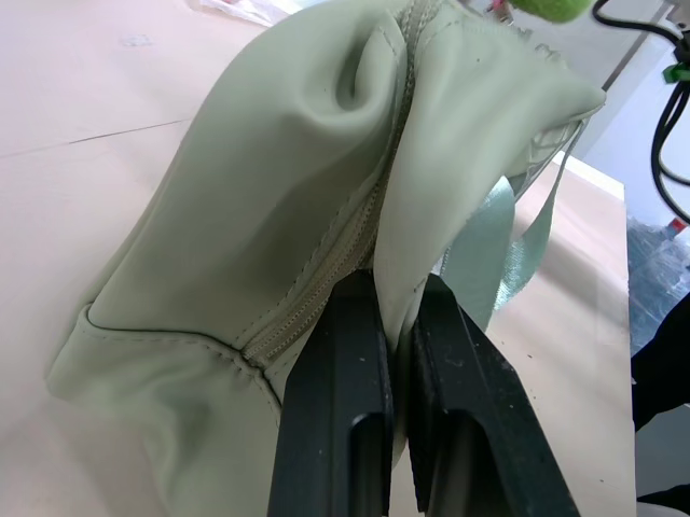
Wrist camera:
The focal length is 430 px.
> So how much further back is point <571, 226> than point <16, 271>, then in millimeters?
Approx. 284 millimeters.
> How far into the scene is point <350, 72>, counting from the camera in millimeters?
Approx. 87 millimeters.
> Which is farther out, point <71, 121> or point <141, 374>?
Point <71, 121>.
